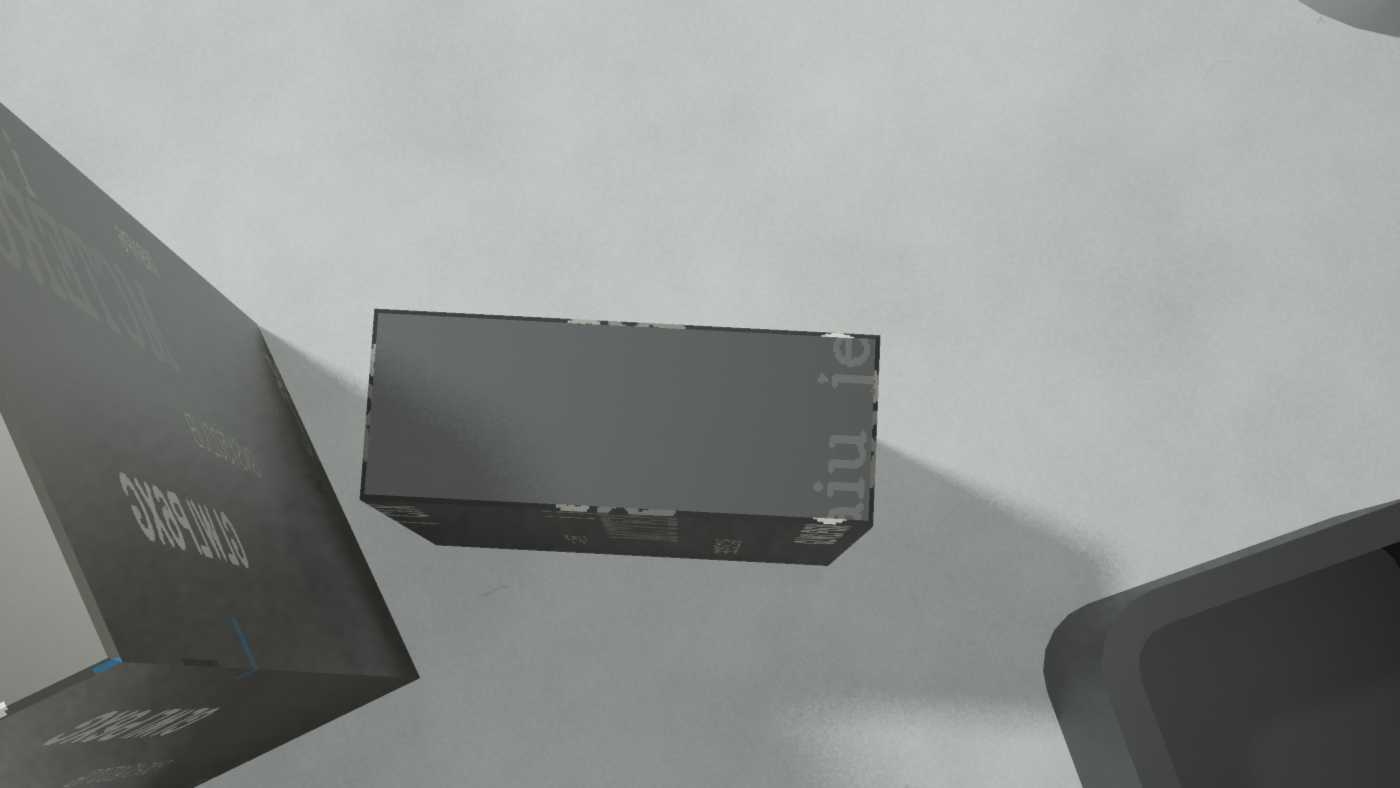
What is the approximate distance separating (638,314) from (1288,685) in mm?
142

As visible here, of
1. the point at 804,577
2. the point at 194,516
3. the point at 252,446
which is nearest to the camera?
the point at 194,516

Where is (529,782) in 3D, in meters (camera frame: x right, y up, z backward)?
(-0.032, -0.073, -0.376)

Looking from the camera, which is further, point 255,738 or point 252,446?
point 255,738

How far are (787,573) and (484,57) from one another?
0.118 m

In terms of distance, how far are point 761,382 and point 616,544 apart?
71 millimetres

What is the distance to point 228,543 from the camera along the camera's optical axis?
0.252 metres

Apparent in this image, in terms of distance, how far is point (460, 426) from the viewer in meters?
0.292

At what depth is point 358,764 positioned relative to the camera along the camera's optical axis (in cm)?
37.6

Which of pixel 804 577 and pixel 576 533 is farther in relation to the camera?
pixel 804 577

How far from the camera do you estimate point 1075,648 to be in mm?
351

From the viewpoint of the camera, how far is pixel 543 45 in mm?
397

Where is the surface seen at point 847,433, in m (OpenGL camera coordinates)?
(0.022, -0.006, -0.292)

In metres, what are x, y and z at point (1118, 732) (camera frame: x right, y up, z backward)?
(0.069, -0.055, -0.328)

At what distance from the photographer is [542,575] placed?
0.382 metres

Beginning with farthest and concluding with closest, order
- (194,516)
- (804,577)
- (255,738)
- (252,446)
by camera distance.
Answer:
1. (804,577)
2. (255,738)
3. (252,446)
4. (194,516)

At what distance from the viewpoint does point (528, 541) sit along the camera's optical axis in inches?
14.10

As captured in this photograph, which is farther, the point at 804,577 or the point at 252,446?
the point at 804,577

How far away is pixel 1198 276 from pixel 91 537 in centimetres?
25.9

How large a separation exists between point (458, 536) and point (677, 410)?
0.077m

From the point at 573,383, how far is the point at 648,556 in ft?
0.310

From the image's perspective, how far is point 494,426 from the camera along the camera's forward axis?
0.292 metres

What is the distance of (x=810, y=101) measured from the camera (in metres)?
0.396
